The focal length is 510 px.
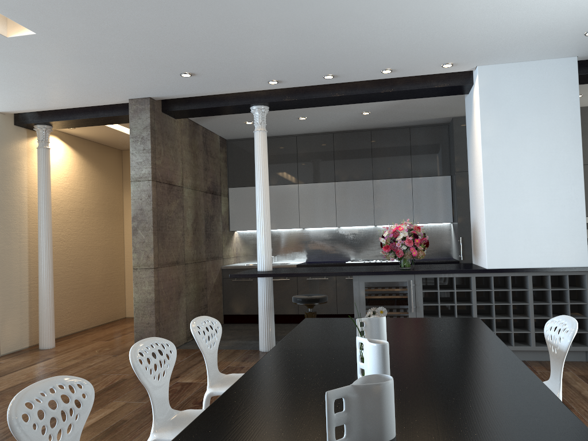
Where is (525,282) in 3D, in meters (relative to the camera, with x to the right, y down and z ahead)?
(2.37, 0.64, 5.21)

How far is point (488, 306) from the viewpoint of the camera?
5.42 metres

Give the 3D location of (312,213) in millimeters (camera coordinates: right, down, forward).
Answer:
(291, -106, 8189)

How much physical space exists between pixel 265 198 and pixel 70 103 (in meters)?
2.56

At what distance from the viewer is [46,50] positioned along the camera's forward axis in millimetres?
4384

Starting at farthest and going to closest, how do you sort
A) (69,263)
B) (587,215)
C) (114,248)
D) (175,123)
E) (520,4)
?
(114,248) > (69,263) > (587,215) > (175,123) > (520,4)

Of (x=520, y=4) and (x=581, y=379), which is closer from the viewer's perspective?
(x=520, y=4)

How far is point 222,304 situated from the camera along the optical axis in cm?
800

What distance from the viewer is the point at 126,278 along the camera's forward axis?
9.06m

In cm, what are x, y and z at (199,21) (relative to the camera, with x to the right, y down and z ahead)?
(-72, -153, 390)

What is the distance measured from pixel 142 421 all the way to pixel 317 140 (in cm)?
545

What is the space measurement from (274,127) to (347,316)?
3059 mm

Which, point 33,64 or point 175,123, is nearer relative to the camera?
point 33,64

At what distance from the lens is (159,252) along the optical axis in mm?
5965

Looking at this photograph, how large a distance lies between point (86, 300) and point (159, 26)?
208 inches

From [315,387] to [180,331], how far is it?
4769mm

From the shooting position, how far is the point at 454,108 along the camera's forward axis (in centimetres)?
694

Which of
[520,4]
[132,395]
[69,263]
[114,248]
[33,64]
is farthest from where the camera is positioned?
[114,248]

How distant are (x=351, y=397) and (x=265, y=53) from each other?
12.5 ft

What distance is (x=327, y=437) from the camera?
1364 millimetres

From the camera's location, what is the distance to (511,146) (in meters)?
5.10

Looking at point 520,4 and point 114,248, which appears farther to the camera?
point 114,248

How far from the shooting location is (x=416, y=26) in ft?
13.6
